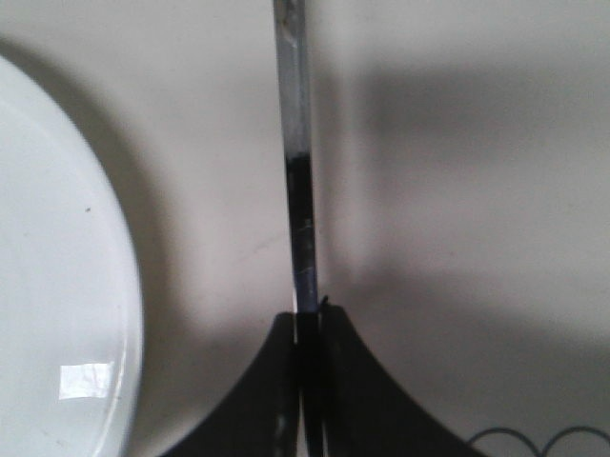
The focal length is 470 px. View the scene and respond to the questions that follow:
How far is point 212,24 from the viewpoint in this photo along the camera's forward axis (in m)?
0.147

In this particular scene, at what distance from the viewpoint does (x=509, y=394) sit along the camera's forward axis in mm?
132

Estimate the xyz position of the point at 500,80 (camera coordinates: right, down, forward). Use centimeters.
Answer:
(5.9, -4.0, 14.0)

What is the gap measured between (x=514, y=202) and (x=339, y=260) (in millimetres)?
53

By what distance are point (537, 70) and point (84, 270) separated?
147mm

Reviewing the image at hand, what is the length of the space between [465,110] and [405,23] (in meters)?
0.032

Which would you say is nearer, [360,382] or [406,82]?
[360,382]

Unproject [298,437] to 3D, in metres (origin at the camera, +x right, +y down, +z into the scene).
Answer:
(-0.001, 0.041, 0.087)

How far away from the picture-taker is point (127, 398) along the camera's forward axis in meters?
0.135

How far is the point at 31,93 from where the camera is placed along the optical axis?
5.30 inches

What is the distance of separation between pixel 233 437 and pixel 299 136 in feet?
0.249

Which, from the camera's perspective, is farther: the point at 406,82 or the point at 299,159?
the point at 406,82

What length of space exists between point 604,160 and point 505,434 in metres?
0.082

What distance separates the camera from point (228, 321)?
13.9 centimetres

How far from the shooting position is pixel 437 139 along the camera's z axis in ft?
0.457

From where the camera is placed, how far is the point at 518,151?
137mm

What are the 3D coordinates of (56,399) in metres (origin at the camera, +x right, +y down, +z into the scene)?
(-0.072, 0.054, 0.140)

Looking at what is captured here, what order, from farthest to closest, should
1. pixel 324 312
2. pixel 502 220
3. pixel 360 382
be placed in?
pixel 502 220 > pixel 324 312 > pixel 360 382

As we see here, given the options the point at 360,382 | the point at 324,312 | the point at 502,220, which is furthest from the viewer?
the point at 502,220

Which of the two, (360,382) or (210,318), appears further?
(210,318)

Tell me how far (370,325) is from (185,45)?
10.3 centimetres

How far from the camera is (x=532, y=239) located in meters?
0.135

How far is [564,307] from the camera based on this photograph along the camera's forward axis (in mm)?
133
